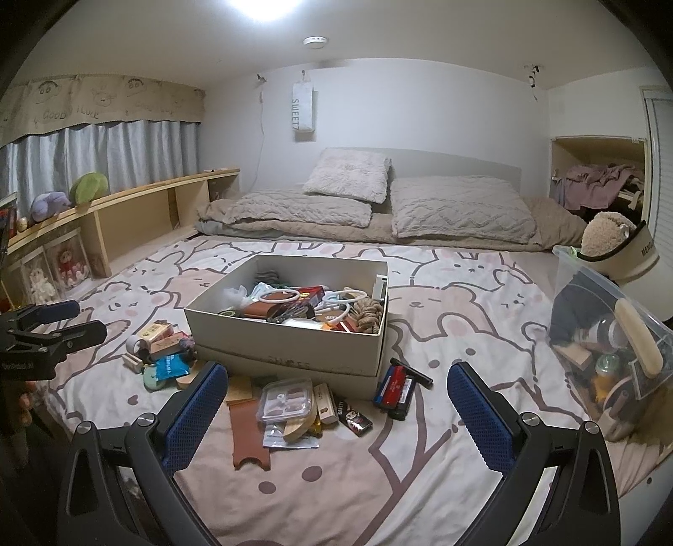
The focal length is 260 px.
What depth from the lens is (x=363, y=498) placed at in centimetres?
21.0

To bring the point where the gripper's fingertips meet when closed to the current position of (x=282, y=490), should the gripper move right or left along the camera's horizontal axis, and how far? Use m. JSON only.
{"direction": "left", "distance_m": 0.064}

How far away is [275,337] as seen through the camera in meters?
0.339

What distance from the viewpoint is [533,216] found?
3.099ft

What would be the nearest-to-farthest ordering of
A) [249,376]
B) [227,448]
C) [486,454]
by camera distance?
[486,454]
[227,448]
[249,376]

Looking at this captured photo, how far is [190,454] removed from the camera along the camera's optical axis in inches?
2.61

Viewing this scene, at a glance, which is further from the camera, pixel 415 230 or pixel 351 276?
pixel 415 230

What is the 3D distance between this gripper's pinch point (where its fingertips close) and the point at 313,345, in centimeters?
20.7

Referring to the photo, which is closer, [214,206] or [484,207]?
[484,207]

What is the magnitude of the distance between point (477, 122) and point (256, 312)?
1493mm

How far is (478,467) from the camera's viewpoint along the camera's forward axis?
0.220m

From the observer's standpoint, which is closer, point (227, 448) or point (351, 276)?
point (227, 448)

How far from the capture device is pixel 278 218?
3.568 ft

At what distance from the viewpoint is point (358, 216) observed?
42.36 inches

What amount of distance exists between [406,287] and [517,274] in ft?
1.336

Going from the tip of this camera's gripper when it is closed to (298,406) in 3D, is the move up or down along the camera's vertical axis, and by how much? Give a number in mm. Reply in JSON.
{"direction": "down", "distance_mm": 111}

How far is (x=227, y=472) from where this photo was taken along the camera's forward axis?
23.1cm

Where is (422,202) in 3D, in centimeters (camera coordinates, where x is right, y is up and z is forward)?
(36.0, 37.2, 103.4)

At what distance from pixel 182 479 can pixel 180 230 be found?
4.402ft

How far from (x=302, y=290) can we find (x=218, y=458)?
356 mm

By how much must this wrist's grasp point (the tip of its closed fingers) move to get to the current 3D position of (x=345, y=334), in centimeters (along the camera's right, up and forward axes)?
(0.7, -1.8, 18.3)

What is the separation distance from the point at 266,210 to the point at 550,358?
1140 millimetres

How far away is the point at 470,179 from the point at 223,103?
1.563 m

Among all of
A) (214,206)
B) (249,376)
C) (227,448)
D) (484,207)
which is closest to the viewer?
(227,448)

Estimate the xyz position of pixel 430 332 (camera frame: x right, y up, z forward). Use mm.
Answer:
(184, -86, 498)

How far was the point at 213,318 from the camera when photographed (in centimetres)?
35.3

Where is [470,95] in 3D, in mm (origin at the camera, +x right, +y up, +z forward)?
(739, 1093, 1015)
